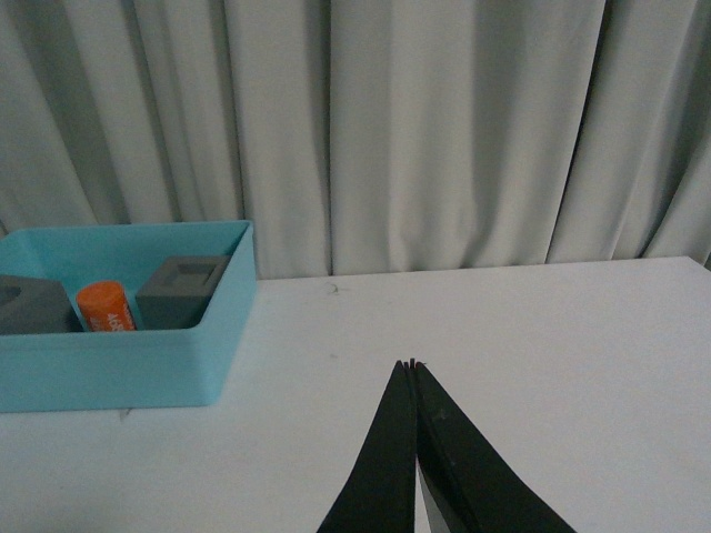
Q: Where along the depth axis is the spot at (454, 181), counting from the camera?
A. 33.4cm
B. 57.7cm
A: B
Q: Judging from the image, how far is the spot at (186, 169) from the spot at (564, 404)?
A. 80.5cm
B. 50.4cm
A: B
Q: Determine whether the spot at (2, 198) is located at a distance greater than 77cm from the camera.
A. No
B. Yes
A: A
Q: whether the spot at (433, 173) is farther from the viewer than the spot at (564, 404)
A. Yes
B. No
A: A
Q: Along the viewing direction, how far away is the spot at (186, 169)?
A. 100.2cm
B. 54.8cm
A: B
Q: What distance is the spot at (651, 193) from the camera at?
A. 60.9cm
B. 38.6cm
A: A
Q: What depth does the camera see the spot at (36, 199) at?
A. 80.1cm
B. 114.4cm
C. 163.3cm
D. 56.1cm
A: D
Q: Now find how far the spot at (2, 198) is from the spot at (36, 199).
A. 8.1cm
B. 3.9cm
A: B
